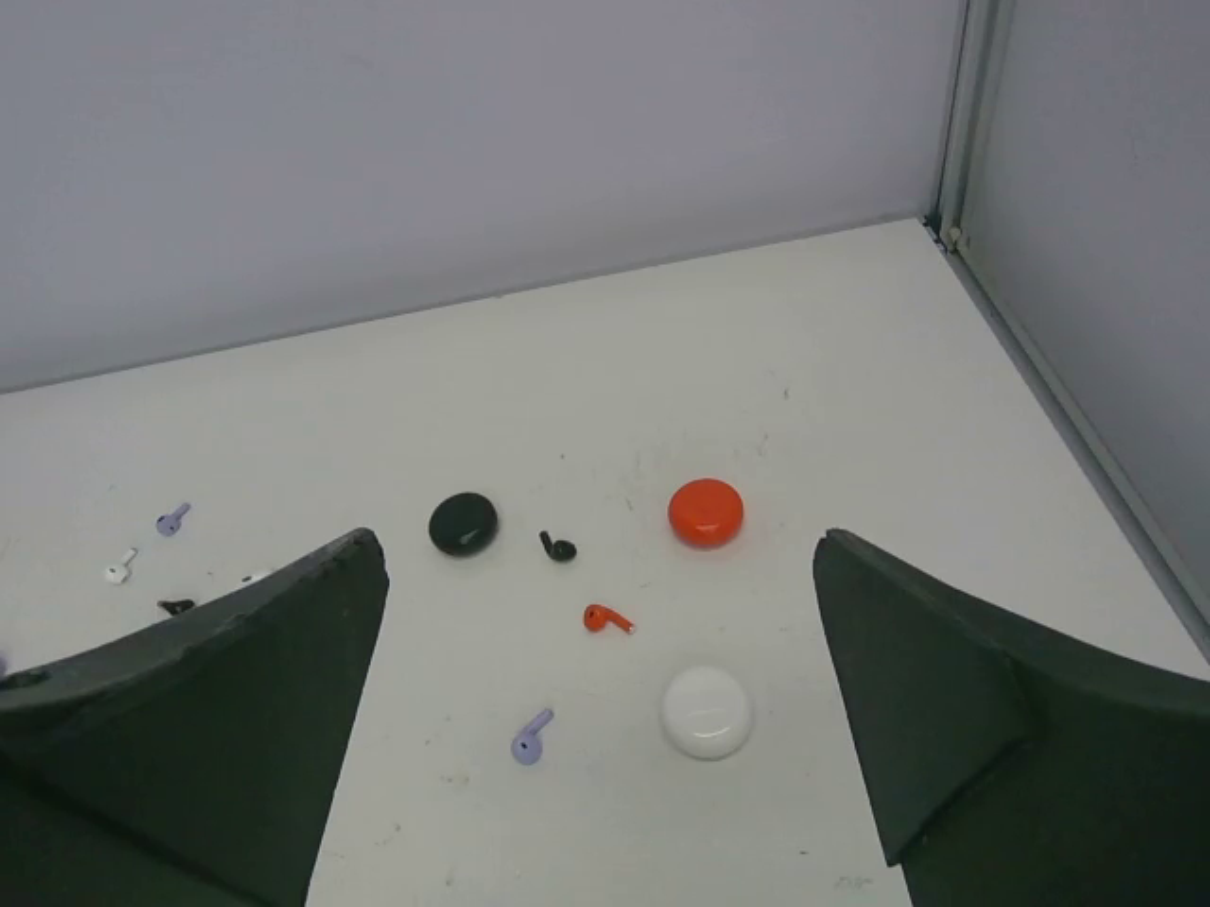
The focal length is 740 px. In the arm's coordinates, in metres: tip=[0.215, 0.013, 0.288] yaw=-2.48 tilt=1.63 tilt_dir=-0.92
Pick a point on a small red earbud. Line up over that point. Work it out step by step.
Small red earbud: pixel (598, 615)
Where the gripper would land: (716, 883)
Error right in the picture ≈ -0.057 m
Error up in the picture ≈ 0.148 m
Picture right, in the arm's axes = (cos(yaw), sin(yaw)) = (cos(-2.48), sin(-2.48)) = (-0.789, -0.614)
Picture up, in the arm's axes = (-sin(yaw), cos(yaw)) = (0.614, -0.789)
Move = error right × picture right + error up × picture up = -0.057 × (-0.789, -0.614) + 0.148 × (0.614, -0.789) = (0.136, -0.082) m
Target = tip + move = (0.215, 0.013) + (0.136, -0.082) = (0.351, -0.069) m
Length of the move = √(0.136² + (-0.082)²) = 0.159 m
Lined up before moving (within 0.02 m)? 0.159 ≥ 0.02, so no
